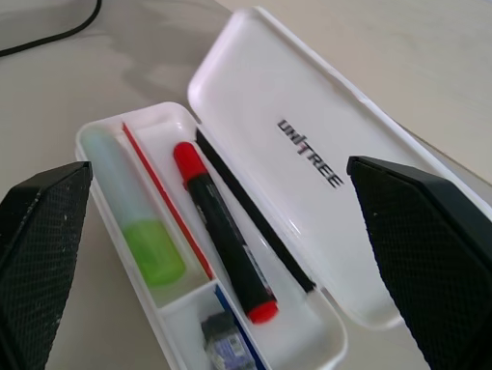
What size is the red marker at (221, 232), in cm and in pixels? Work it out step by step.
True size ≈ 11.7 cm
Endpoints: (176, 147), (268, 320)
Apparent size = √((268 - 176)² + (320 - 147)²) = 196 px
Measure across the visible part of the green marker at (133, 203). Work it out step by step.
True size ≈ 2.5 cm
Endpoints: (113, 214), (149, 195)
Apparent size = √((149 - 113)² + (214 - 195)²) = 41 px
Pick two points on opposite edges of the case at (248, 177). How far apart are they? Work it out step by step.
True size ≈ 16.8 cm
Endpoints: (188, 96), (356, 321)
Apparent size = √((356 - 188)² + (321 - 96)²) = 281 px
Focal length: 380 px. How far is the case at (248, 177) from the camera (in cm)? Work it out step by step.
Distance = focal length × true size / apparent size = 380 × 16.8 / 281 = 22.7 cm
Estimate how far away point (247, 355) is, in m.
0.177
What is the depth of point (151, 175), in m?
0.237
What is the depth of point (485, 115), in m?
0.346
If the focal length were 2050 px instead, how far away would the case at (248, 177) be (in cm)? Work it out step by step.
Distance = focal length × true size / apparent size = 2050 × 16.8 / 281 = 122.6 cm
